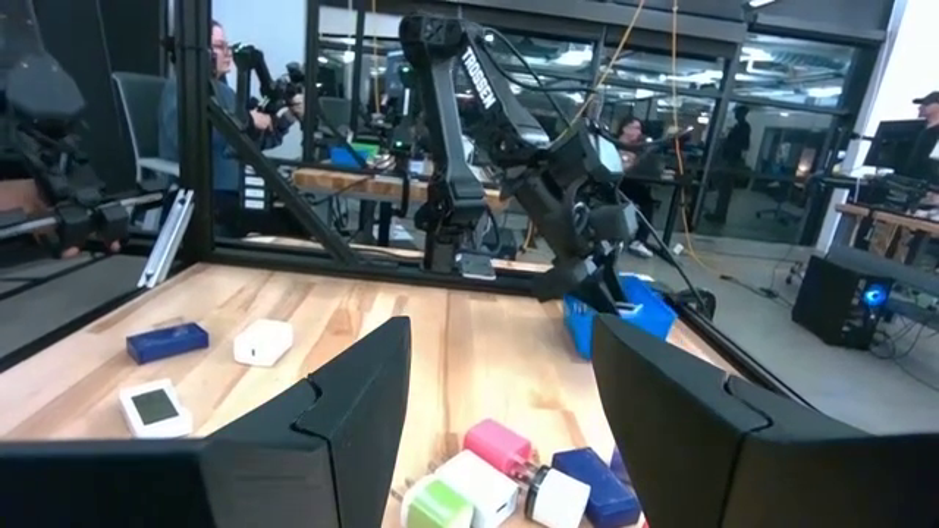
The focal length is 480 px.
Query: how far forward along the gripper's pointing direction is the small white display seen at 157,417 relative to the finger tips
A rough figure will do.
Result: approximately 19 cm
Query: left or right for the small white display seen at 157,417
Result: left
